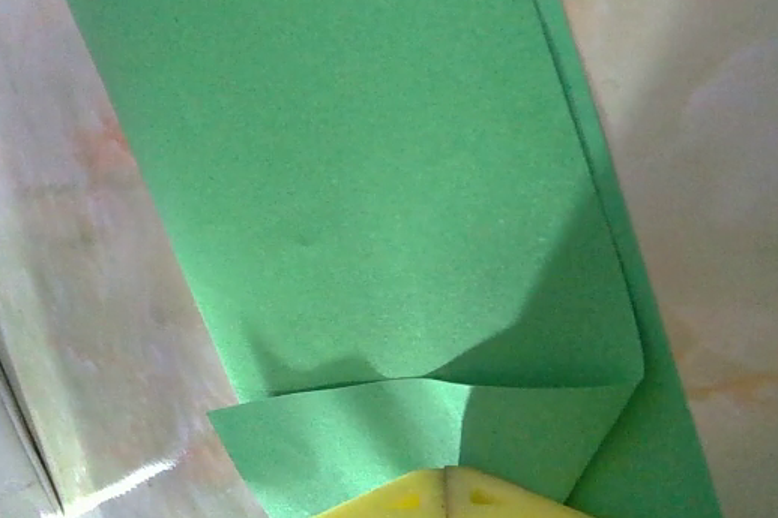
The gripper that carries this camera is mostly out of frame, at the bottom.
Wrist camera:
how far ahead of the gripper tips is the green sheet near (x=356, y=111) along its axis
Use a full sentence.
Moving straight along its axis, the tool tip reaches the level of the green sheet near (x=356, y=111) after 0.014 metres.
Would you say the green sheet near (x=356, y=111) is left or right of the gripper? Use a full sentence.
To bring the tool in line with the green sheet near (x=356, y=111), nudge it left.
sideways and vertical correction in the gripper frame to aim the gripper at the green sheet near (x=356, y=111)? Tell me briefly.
Go 0.013 metres left and 0.057 metres up.
